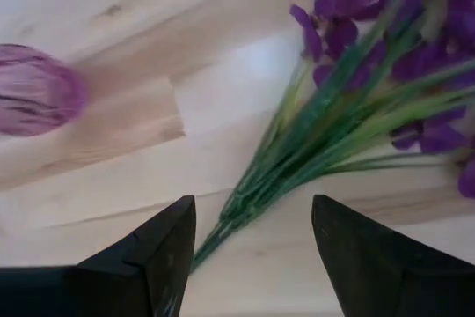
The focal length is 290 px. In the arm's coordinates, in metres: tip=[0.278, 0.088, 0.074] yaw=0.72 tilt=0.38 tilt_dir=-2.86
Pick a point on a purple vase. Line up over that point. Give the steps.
Purple vase: at (11, 89)
Going straight down, the gripper lands at: (286, 165)
Gap right in the picture ≈ -0.166 m
Gap up in the picture ≈ 0.049 m
Picture right, in the arm's axes = (cos(yaw), sin(yaw)) = (cos(0.72), sin(0.72)) = (0.752, 0.659)
Picture up, in the arm's axes = (-sin(yaw), cos(yaw)) = (-0.659, 0.752)
Move = gap right × picture right + gap up × picture up = -0.166 × (0.752, 0.659) + 0.049 × (-0.659, 0.752) = (-0.157, -0.073) m
Target = tip + move = (0.278, 0.088) + (-0.157, -0.073) = (0.121, 0.015) m
Distance to move = √((-0.157)² + (-0.073)²) = 0.173 m
Already lined up (within 0.02 m)? 0.173 ≥ 0.02, so no
